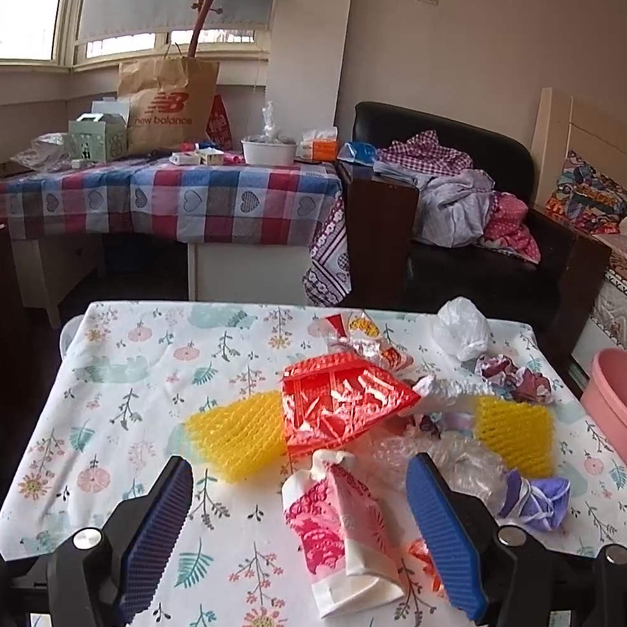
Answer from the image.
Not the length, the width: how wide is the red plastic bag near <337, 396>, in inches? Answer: 3.2 in
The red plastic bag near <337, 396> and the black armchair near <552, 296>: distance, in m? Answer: 1.136 m
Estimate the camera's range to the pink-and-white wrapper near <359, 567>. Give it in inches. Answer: 6.3 in
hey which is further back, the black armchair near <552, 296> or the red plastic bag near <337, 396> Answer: the black armchair
